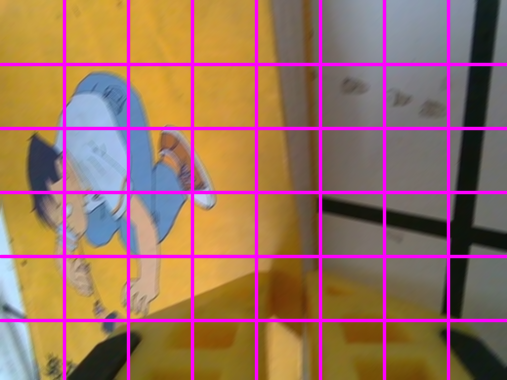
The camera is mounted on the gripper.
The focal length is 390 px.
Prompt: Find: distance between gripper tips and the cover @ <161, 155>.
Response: 2 inches

